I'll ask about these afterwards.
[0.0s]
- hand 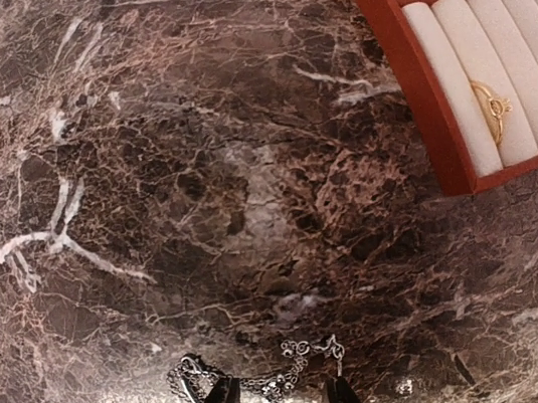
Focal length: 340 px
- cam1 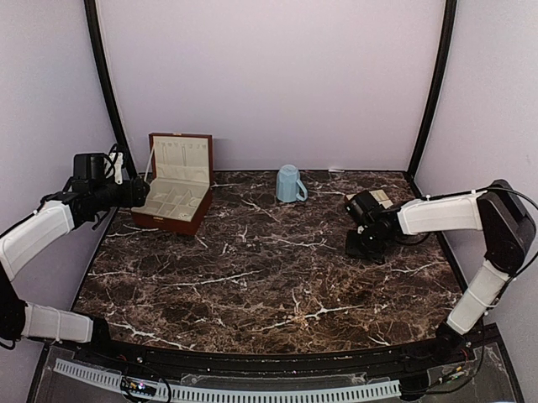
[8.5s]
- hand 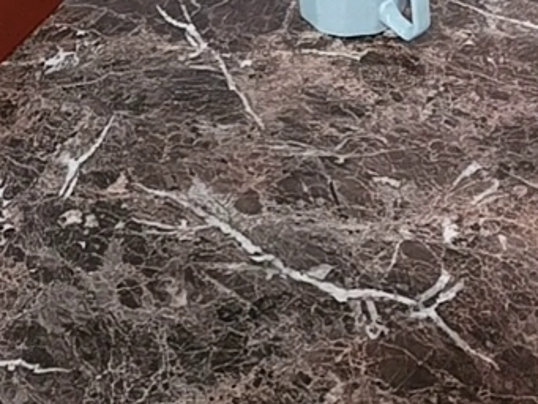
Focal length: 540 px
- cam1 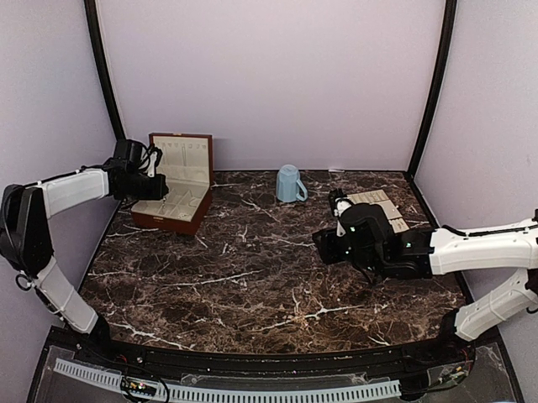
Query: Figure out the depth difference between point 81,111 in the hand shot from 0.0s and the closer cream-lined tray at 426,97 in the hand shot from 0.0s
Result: 0.035 m
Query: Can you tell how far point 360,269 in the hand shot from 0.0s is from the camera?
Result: 0.107 m
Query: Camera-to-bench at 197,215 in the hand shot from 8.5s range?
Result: 0.311 m
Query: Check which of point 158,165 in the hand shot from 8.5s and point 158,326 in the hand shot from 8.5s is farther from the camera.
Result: point 158,165 in the hand shot from 8.5s
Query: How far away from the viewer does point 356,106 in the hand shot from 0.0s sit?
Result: 0.108 m
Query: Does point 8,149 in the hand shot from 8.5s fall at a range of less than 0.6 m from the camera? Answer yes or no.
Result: yes
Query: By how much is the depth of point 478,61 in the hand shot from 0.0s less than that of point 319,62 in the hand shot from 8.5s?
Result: 0.285 m
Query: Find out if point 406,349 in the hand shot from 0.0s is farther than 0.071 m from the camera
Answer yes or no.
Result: yes
